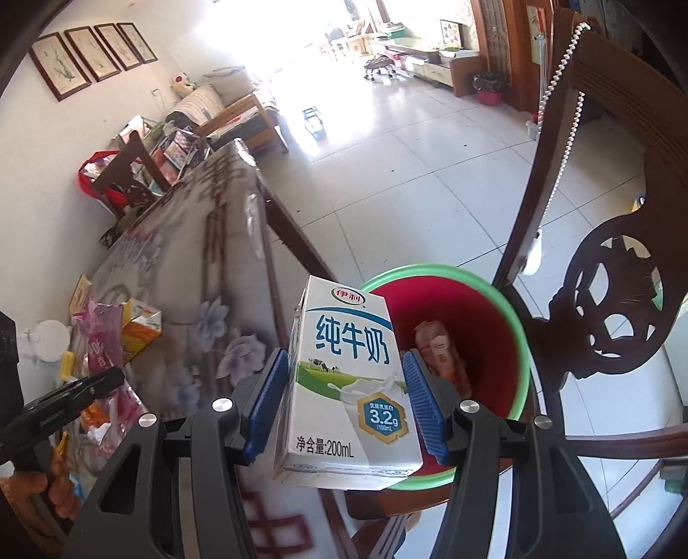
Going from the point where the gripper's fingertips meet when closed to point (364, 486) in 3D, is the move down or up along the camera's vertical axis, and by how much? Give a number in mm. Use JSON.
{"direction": "down", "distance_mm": 46}

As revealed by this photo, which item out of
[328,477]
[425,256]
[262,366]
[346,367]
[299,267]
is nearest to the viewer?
[328,477]

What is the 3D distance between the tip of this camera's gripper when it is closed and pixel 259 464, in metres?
0.145

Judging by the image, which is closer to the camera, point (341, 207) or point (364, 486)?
point (364, 486)

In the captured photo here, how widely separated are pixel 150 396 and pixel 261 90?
293.1 centimetres

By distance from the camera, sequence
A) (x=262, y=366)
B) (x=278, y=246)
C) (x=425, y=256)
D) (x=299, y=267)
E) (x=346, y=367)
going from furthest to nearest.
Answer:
1. (x=278, y=246)
2. (x=299, y=267)
3. (x=425, y=256)
4. (x=262, y=366)
5. (x=346, y=367)

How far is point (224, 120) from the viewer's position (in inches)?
62.94

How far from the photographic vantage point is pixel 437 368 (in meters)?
0.354

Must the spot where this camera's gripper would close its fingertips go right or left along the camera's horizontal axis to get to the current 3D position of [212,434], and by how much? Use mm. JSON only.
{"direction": "left", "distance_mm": 38}

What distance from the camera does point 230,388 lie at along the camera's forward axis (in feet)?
0.740

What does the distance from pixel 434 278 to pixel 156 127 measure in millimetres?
2039

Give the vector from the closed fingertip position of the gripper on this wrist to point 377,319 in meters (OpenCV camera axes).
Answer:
(0.016, -0.021, 0.006)

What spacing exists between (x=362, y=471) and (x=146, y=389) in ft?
1.119

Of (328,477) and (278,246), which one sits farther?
(278,246)

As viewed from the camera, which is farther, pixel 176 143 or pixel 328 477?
pixel 176 143

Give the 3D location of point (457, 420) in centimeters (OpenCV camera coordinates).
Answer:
(3.6, 4.1, 7.1)

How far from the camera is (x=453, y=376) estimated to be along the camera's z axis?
34.7 centimetres

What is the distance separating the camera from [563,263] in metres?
0.857

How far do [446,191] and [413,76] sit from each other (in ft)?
6.766

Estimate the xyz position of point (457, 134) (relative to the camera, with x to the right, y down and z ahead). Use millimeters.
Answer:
(754, -1033, 1422)

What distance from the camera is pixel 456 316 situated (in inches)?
13.05

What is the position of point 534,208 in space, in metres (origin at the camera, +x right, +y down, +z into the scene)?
(0.261, -0.112, 0.281)

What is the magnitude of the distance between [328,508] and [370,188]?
144.3 centimetres

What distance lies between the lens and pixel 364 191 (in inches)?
55.00

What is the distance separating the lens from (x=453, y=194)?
3.934 feet

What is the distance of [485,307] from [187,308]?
1.209 feet

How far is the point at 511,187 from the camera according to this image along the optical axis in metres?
1.109
